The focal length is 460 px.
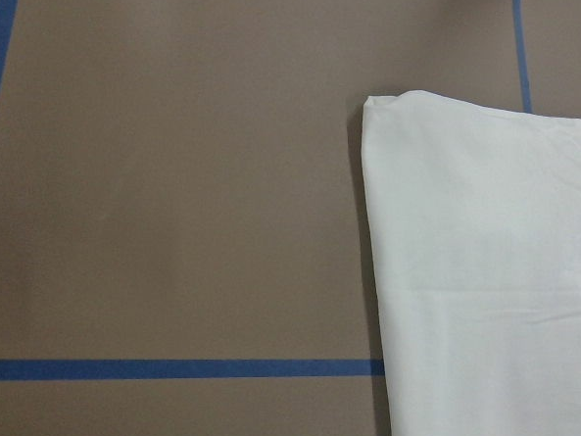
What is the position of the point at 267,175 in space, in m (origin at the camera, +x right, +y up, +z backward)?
(-0.014, 0.027, -0.292)

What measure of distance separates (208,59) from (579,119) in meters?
0.332

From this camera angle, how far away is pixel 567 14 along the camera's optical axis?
44.8cm

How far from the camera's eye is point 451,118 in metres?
0.350

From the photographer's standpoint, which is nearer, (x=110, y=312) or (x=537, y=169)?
(x=110, y=312)

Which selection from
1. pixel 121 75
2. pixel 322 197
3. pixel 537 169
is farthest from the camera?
pixel 537 169

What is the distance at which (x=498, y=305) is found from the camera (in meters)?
0.326

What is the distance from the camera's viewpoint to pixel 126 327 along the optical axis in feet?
0.797

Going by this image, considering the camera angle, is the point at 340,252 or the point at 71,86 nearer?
the point at 71,86

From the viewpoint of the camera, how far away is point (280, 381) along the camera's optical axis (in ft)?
0.868

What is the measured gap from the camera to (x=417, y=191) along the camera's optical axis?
324mm

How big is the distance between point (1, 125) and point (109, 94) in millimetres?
59

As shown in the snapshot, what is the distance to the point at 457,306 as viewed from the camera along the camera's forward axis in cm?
31.3

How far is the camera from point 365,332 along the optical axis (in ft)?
0.959

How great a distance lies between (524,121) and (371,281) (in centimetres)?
20.3

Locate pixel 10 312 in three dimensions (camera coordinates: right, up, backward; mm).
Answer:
(-139, -47, -226)

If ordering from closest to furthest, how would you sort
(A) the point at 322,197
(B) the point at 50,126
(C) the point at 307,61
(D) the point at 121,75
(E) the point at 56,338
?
(E) the point at 56,338 < (B) the point at 50,126 < (D) the point at 121,75 < (A) the point at 322,197 < (C) the point at 307,61

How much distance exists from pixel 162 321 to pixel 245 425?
7.4cm

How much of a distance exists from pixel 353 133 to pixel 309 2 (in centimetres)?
10.5

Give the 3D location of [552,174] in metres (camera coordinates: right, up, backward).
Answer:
(0.216, 0.036, -0.375)

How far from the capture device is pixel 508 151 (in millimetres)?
364

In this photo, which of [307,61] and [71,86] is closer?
[71,86]

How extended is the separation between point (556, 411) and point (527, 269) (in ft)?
0.334
